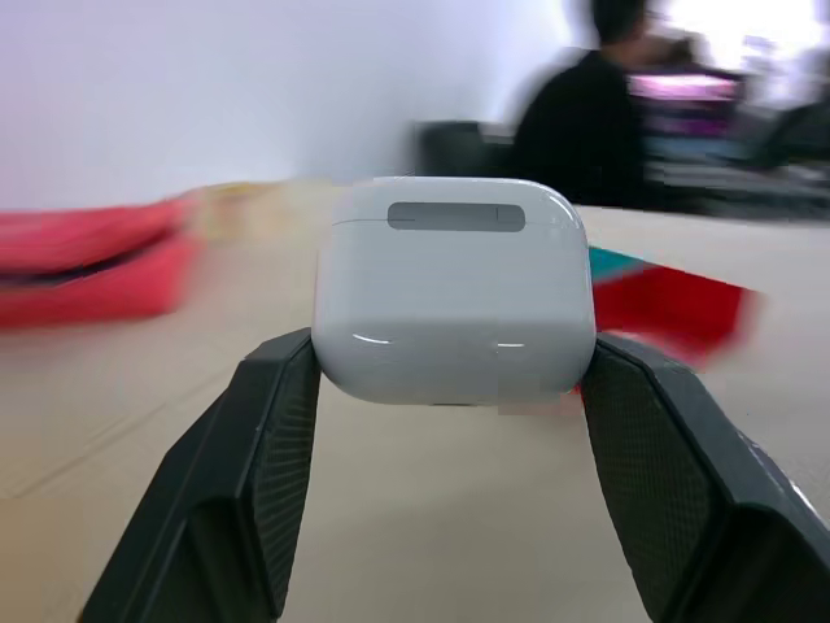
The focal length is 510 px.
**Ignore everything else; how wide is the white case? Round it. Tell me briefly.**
The white case: about 5 centimetres.

